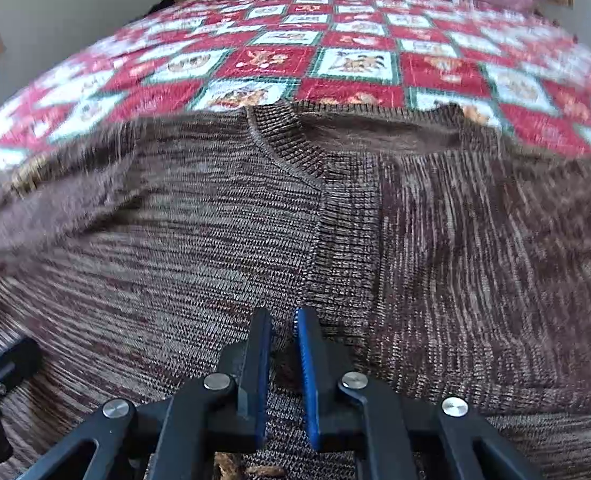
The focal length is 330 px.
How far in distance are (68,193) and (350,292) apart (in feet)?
0.649

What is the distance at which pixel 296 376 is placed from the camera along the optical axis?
10.8cm

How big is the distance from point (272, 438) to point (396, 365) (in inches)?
1.90

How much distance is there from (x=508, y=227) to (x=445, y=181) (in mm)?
41

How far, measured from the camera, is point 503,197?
0.142 metres

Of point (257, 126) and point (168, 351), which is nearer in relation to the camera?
point (168, 351)

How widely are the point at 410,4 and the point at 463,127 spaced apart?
651 mm

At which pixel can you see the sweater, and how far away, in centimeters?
[462,249], 12.9 centimeters

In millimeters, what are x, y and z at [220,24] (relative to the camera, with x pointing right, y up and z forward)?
(-145, 426, 535)

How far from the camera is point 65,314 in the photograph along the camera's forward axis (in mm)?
127

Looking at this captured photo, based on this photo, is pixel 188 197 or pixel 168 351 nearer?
pixel 168 351

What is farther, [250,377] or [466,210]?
[466,210]

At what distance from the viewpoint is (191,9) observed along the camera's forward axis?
0.725 meters

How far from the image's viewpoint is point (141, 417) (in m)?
0.064

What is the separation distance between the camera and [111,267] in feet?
0.477

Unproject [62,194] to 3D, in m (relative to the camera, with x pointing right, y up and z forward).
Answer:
(-0.166, 0.032, 0.190)

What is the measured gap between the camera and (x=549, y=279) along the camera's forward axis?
10.9 cm

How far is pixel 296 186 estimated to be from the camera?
172 millimetres
